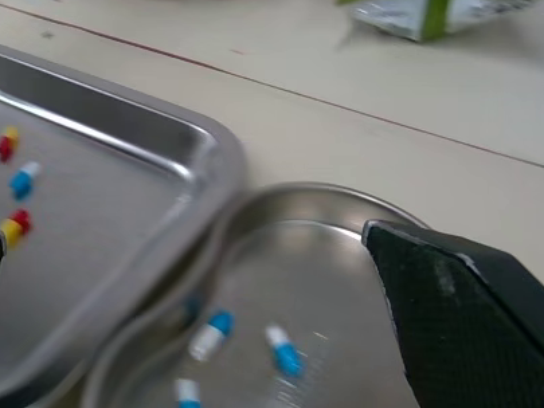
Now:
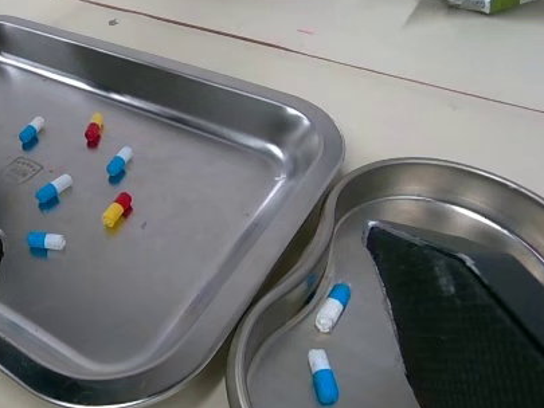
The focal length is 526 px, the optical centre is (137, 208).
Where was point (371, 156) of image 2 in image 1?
[273, 179]
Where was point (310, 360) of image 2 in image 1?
[177, 390]
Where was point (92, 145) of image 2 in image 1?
[2, 159]
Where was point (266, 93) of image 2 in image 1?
[179, 112]
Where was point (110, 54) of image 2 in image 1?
[32, 67]
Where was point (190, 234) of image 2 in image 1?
[83, 253]
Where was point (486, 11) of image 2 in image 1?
[415, 39]
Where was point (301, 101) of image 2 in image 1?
[211, 121]
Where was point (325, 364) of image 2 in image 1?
[192, 395]
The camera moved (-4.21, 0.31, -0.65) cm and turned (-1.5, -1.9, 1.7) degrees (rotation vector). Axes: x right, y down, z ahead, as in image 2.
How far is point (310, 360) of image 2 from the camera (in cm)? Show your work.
In image 1: (177, 390)
Lens distortion: small
Corrected for the turn = (177, 390) rotated by (1.5, 1.9, -1.7) degrees = (199, 374)
Parallax in x = 199 − 310 = -111 px
Pixels from centre = 199 − 137 = 62 px
Depth = (focal length × move right − pixels from centre × move ahead) / parallax = (526 × (-4.21) − 62 × (-0.65)) / (-111) = (-2214.46 − (-40.3)) / (-111) = -2174.16 / (-111) = 19.6 cm
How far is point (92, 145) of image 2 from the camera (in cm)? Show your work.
In image 1: (2, 159)
Lens distortion: small
Corrected for the turn = (2, 159) rotated by (1.5, 1.9, -1.7) degrees = (19, 149)
Parallax in x = 19 − 92 = -73 px
Pixels from centre = 19 − 137 = -118 px
Depth = (focal length × move right − pixels from centre × move ahead) / parallax = (526 × (-4.21) − (-118) × (-0.65)) / (-73) = (-2214.46 − 76.7) / (-73) = -2291.16 / (-73) = 31.4 cm
